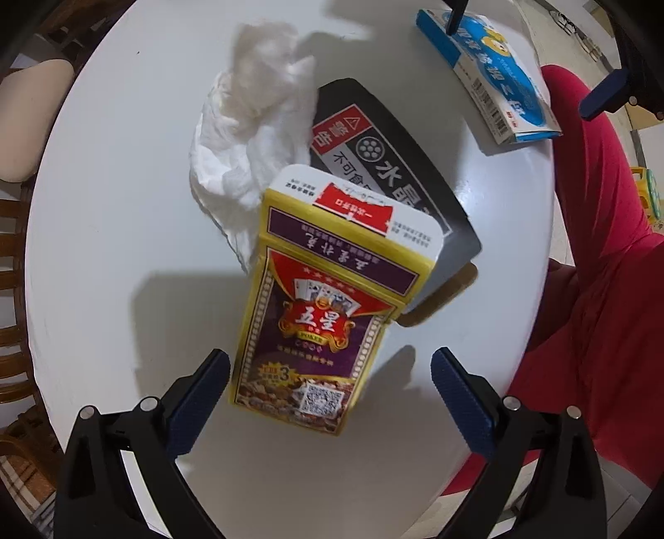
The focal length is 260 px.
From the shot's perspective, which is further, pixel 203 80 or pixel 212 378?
pixel 203 80

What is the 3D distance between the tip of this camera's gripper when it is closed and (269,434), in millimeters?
71

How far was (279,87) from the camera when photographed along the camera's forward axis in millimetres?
71

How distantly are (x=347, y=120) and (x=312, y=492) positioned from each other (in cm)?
22.9

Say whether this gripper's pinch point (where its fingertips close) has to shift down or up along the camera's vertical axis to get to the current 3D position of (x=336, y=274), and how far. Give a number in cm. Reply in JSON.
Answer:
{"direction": "up", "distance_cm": 3.6}

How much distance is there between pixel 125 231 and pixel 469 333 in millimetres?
217

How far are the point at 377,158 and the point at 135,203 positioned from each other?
0.14m

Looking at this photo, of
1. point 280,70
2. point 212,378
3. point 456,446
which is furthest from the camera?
point 456,446

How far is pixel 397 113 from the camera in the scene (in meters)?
0.11

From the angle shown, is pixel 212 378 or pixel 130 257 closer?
pixel 212 378

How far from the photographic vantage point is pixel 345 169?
3.60 inches

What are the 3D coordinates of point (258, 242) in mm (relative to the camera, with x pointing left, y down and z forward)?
(27, -14, 94)

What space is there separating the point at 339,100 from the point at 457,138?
74mm

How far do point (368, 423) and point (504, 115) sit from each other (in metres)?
0.19

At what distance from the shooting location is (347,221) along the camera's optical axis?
76 millimetres

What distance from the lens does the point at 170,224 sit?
120 mm

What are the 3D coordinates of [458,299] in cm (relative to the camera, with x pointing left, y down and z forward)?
(-7.0, 1.1, 12.5)

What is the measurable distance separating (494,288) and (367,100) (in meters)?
0.12

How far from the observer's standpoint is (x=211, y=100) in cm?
8.1

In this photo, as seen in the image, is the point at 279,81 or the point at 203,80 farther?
the point at 203,80

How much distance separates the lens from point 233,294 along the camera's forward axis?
0.406 feet

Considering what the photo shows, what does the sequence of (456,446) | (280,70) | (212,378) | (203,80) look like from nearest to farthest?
(280,70), (212,378), (203,80), (456,446)

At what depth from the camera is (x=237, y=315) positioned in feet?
0.41

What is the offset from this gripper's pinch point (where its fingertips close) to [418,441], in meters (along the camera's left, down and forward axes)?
(-0.058, 0.072, 0.004)

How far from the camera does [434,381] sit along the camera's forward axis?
105 millimetres

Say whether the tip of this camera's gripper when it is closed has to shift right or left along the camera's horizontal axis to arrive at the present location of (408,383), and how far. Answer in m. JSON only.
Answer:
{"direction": "right", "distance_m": 0.044}

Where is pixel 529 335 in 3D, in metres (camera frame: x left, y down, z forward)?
(-0.136, 0.038, 0.130)
